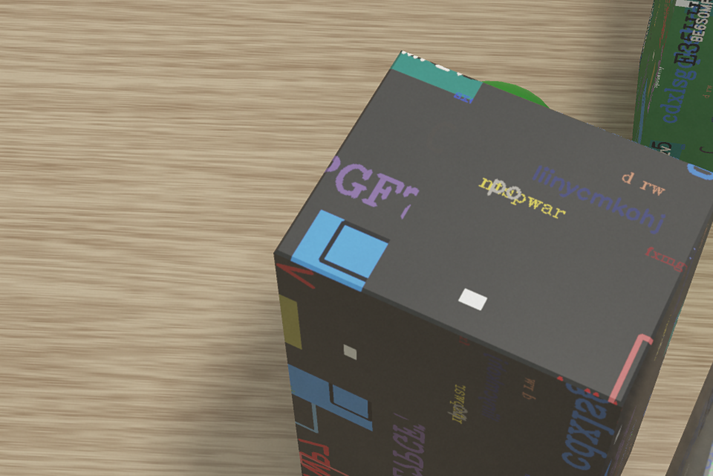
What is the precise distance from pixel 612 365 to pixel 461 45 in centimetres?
28.5

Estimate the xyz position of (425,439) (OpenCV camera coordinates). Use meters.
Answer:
(0.018, 0.054, 0.397)

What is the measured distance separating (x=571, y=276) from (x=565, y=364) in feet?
0.07

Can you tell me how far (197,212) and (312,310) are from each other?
0.655ft

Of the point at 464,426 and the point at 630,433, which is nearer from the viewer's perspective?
the point at 464,426

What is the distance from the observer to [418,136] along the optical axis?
0.37m

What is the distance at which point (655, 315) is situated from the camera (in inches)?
13.36

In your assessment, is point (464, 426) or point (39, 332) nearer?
point (464, 426)

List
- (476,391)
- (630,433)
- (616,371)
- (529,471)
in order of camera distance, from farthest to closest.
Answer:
(630,433) → (529,471) → (476,391) → (616,371)

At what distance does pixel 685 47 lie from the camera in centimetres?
47.6

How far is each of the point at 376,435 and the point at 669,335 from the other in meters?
0.09

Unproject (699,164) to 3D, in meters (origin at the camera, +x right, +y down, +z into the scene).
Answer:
(0.123, -0.026, 0.528)

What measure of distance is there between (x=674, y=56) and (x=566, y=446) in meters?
0.17

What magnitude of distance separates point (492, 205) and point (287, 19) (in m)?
0.27

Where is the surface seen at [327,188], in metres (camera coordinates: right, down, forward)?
(-0.007, -0.012, 0.359)

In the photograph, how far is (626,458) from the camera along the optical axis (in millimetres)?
485

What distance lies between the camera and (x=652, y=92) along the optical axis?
501 millimetres

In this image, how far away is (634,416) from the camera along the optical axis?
0.41m

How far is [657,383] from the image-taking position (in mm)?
517

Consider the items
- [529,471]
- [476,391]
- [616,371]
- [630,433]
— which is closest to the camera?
[616,371]

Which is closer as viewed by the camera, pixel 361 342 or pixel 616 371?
pixel 616 371

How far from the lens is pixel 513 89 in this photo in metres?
0.52

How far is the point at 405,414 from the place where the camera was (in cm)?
39.0
